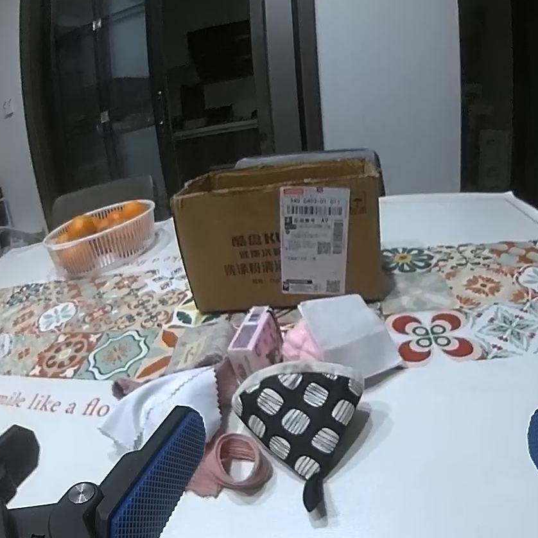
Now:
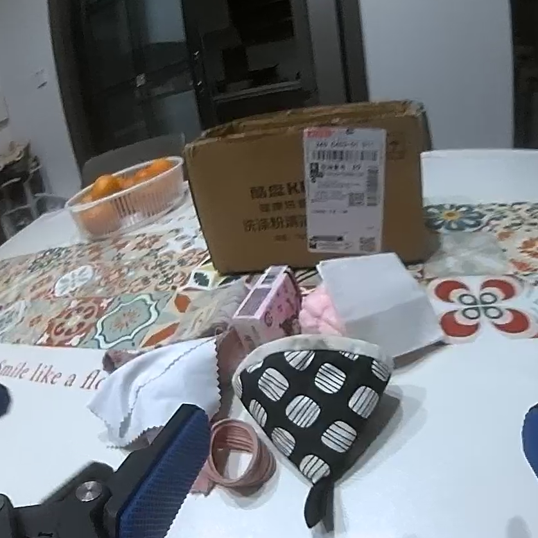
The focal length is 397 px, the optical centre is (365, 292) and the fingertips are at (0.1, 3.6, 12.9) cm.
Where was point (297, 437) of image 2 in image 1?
[292, 443]
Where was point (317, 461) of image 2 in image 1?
[309, 460]
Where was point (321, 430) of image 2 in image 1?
[311, 435]
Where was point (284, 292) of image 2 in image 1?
[268, 328]
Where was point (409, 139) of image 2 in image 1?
[370, 197]
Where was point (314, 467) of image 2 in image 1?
[307, 465]
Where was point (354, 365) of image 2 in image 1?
[334, 384]
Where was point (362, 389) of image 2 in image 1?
[341, 402]
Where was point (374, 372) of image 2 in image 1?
[350, 388]
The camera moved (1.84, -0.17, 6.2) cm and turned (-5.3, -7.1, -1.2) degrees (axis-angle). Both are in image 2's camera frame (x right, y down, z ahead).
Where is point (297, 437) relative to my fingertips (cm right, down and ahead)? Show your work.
In image 1: (292, 443)
Lens distortion: small
With the camera's turn undone = (292, 443) rotated by (5.3, 7.1, 1.2) degrees = (341, 399)
Shift in x = 341 - 297 = 44 px
Pixels from centre = 341 - 365 = -24 px
Depth = (focal length × move right - pixels from centre × move ahead) / shift = (397 × 1.84 - (-24) × 6.2) / 44 = (730.48 - (-148.8)) / 44 = 879.28 / 44 = 20.0 cm
Right of the camera ≈ -3.6 cm
Down from the camera ≈ 7.8 cm
From the fingertips = (right, down, depth) - fingertips = (-3.6, 7.8, 20.0) - (0.1, 3.6, 12.9) = (-3.7, 4.2, 7.1) cm
Between the fingers? no
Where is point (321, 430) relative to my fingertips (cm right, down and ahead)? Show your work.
In image 1: (311, 435)
Lens distortion: small
With the camera's turn undone = (311, 435) rotated by (5.3, 7.1, 1.2) degrees = (359, 393)
Shift in x = 359 - 321 = 38 px
Pixels from centre = 359 - 365 = -6 px
Depth = (focal length × move right - pixels from centre × move ahead) / shift = (397 × 1.84 - (-6) × 6.2) / 38 = (730.48 - (-37.2)) / 38 = 767.68 / 38 = 20.2 cm
Right of the camera ≈ -2.3 cm
Down from the camera ≈ 7.4 cm
From the fingertips = (right, down, depth) - fingertips = (-2.3, 7.4, 20.2) - (0.1, 3.6, 12.9) = (-2.4, 3.8, 7.3) cm
Between the fingers? no
